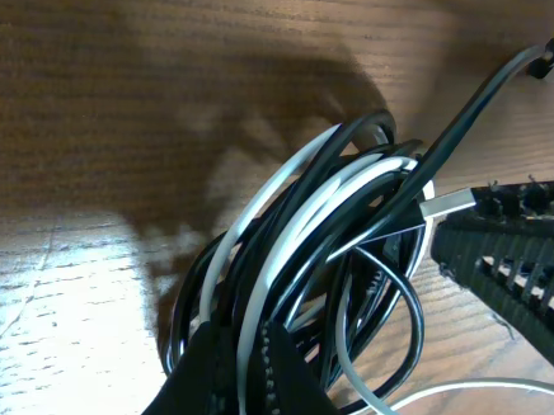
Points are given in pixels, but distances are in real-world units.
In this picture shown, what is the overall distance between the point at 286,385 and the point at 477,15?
0.16m

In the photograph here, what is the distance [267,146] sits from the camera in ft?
0.43

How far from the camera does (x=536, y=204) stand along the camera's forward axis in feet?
0.45

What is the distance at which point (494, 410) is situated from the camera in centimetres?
26.9

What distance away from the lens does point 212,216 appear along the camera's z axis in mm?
127

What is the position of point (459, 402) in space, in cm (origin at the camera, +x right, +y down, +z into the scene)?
(10.2, 11.0, 24.2)

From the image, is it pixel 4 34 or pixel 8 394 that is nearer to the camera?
pixel 4 34

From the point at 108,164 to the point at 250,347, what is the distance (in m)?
0.06

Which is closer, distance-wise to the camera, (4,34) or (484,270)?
(4,34)

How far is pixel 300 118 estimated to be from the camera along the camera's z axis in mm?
133

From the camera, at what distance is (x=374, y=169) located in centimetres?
10.7

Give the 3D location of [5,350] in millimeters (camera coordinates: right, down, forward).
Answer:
(-73, 39, 105)

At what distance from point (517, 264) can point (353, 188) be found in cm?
5.6

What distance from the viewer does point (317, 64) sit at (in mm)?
130

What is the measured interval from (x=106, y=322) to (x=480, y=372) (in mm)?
217

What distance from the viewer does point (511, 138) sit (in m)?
0.20

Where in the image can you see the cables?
[281,230]

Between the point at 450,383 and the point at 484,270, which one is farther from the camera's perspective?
the point at 450,383
